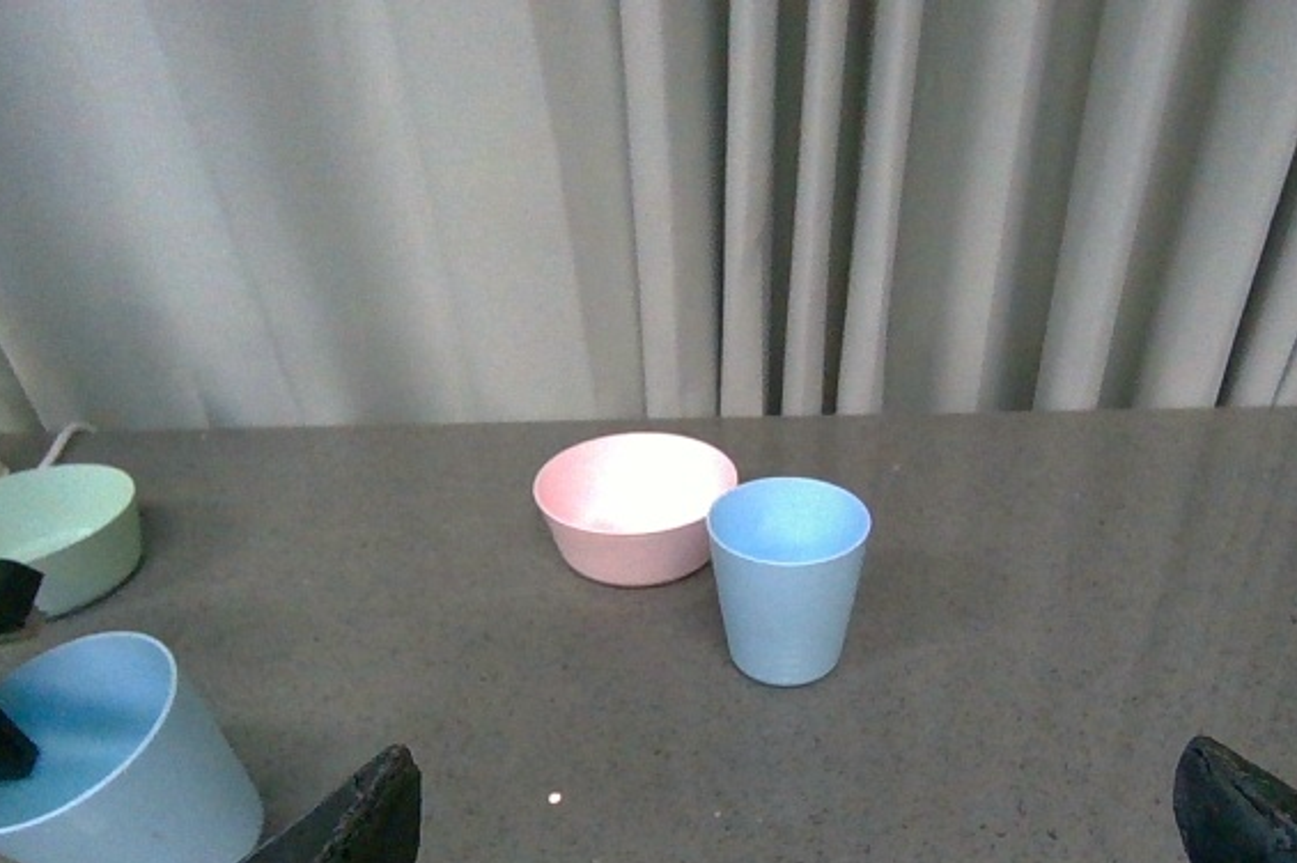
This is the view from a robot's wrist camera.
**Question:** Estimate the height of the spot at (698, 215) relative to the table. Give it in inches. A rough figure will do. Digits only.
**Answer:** 6

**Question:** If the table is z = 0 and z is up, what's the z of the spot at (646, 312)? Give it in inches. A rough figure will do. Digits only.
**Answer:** 4

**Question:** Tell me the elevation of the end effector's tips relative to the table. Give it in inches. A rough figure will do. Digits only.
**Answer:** 9

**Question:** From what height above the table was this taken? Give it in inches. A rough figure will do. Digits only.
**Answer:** 12

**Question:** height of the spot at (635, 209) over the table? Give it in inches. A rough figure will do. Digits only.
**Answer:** 6

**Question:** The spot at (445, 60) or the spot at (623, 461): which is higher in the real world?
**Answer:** spot at (445, 60)

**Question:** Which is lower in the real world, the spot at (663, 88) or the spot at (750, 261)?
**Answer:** spot at (750, 261)

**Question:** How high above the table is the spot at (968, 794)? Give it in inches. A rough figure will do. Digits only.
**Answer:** 0

